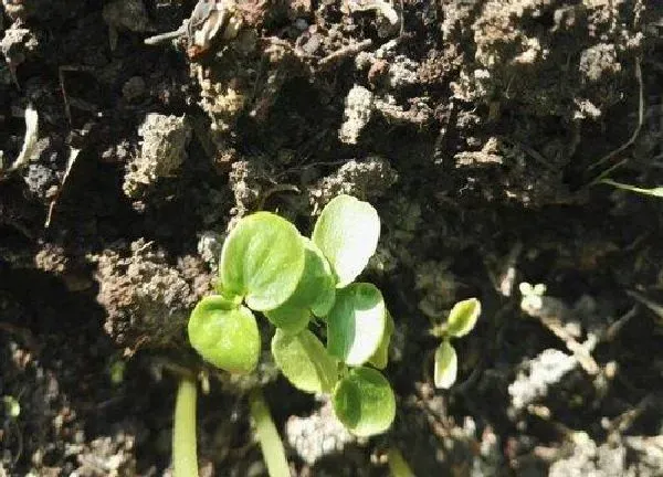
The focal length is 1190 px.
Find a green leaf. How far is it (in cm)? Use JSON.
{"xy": [262, 261], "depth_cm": 20.2}
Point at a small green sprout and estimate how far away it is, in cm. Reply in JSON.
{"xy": [453, 330], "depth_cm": 23.3}
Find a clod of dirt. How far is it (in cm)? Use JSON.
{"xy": [147, 294], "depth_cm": 21.7}
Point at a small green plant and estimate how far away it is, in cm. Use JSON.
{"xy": [301, 304], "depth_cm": 20.7}
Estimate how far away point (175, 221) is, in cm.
22.4
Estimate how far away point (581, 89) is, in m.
0.215
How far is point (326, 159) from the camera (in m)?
0.220
